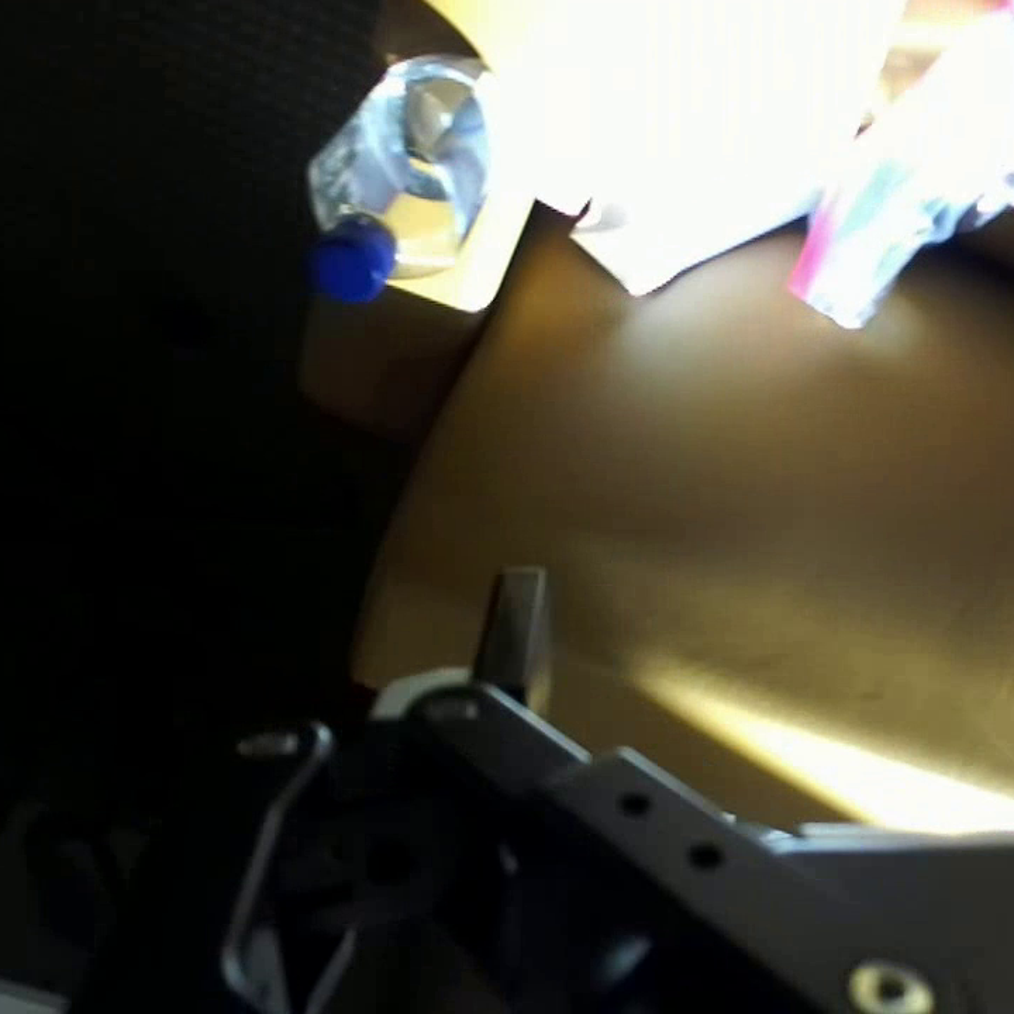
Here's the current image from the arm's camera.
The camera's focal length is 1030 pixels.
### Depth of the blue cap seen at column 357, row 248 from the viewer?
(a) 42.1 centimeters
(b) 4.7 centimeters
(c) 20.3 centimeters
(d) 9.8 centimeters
(a) 42.1 centimeters

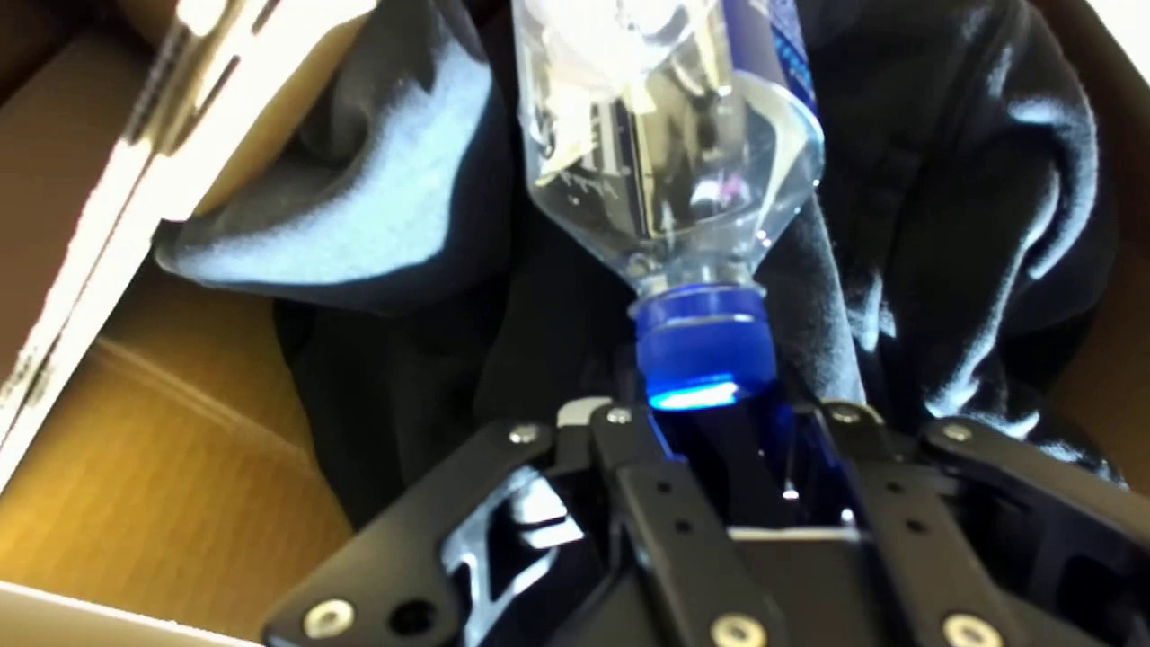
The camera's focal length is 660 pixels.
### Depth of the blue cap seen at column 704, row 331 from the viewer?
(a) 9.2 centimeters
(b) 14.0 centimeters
(b) 14.0 centimeters

